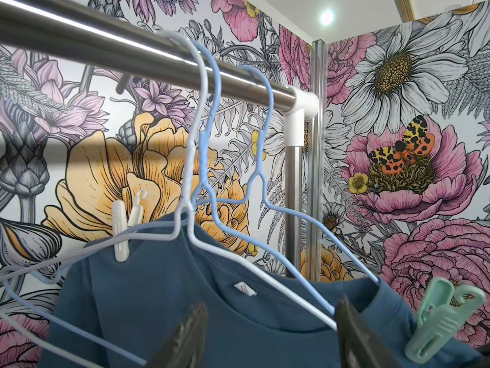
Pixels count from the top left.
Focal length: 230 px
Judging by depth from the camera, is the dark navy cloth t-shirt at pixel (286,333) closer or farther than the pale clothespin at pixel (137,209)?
closer
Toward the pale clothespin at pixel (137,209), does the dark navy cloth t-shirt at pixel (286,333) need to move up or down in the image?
up
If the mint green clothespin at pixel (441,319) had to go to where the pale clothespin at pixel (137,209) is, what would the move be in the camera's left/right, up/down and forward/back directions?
30.2 cm to the left; 4.5 cm up; 19.3 cm forward
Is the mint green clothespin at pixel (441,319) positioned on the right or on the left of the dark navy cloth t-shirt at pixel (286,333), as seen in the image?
right
